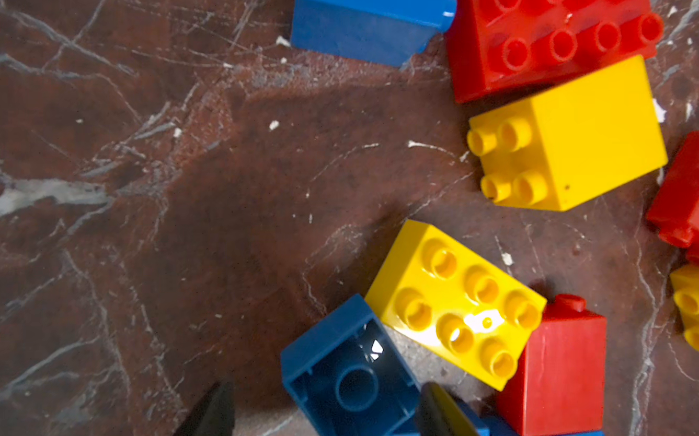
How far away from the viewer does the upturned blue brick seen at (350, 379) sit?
10.9 centimeters
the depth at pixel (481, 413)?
14.2 centimeters
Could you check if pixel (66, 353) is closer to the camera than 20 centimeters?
yes
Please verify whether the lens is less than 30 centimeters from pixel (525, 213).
yes
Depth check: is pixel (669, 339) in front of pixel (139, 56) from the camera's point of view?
no
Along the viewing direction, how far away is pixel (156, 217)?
10.9 centimeters
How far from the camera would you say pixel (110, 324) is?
10.9 centimeters
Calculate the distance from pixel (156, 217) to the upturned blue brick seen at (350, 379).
7.7 centimeters
